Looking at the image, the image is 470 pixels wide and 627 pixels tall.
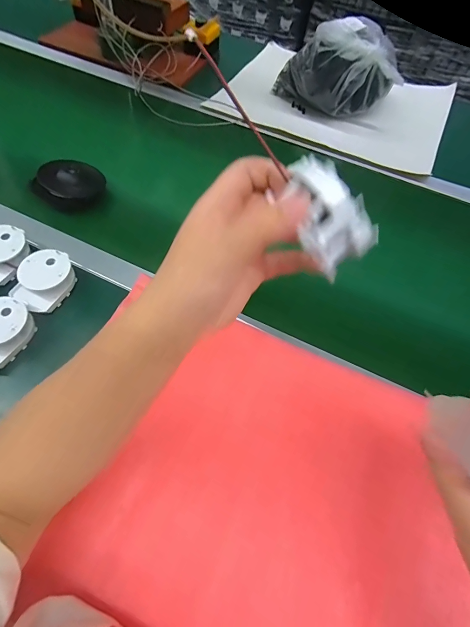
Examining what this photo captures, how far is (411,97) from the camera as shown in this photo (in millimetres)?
775

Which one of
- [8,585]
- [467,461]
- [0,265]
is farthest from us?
[0,265]

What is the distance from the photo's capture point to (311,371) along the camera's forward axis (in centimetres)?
39.4

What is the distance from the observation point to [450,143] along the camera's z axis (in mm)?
701

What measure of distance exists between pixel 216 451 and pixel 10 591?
193 mm

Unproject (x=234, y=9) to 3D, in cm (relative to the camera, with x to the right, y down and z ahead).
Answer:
(-0.1, -157.6, 176.3)

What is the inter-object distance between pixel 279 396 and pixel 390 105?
73.8 cm

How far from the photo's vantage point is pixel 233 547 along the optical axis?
1.072ft

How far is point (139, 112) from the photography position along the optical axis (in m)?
0.882

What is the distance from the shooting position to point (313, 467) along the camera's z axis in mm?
358

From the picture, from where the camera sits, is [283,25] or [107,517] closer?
[107,517]

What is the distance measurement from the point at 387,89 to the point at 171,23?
492 mm

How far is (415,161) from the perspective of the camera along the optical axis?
0.665 metres

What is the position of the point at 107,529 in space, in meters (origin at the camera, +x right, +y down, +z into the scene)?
(-0.119, 0.201, 0.316)

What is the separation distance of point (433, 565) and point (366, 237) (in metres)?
0.315

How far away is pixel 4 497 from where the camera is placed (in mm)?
237

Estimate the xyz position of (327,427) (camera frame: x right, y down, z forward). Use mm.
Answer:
(102, 125, 372)

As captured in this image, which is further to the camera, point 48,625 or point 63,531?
point 63,531

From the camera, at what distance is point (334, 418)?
0.373 metres

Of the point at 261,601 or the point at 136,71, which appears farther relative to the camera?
the point at 136,71

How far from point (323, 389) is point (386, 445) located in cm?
8.2

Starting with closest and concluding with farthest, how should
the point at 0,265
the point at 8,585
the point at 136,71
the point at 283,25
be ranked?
the point at 8,585, the point at 0,265, the point at 136,71, the point at 283,25

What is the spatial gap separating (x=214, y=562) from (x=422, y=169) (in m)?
0.715
